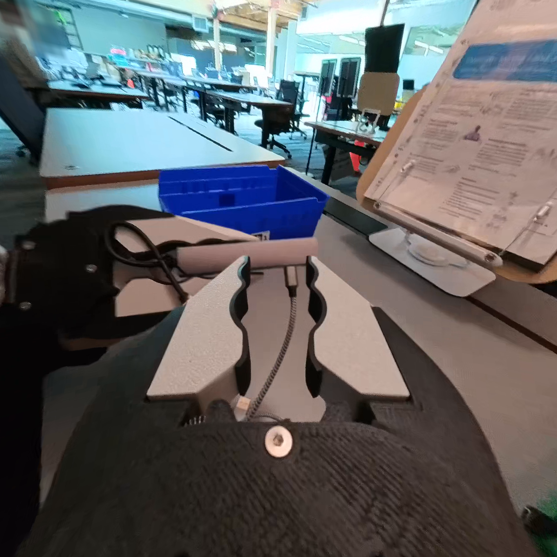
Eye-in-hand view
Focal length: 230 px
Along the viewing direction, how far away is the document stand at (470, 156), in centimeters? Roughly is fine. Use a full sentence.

The camera sees the document stand at (470, 156) at a depth of 37 cm.

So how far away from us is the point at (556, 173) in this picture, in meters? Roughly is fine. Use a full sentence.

The point at (556, 173) appears at a camera distance of 0.31 m.

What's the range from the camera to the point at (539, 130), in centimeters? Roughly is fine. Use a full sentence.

The point at (539, 130) appears at a camera distance of 32 cm.

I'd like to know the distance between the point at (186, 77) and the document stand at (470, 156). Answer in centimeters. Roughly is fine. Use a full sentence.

The Euclidean distance from the point at (186, 77) to the document stand at (470, 156) measures 547 cm.

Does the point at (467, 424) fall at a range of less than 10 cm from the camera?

yes

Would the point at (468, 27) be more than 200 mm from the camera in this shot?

yes

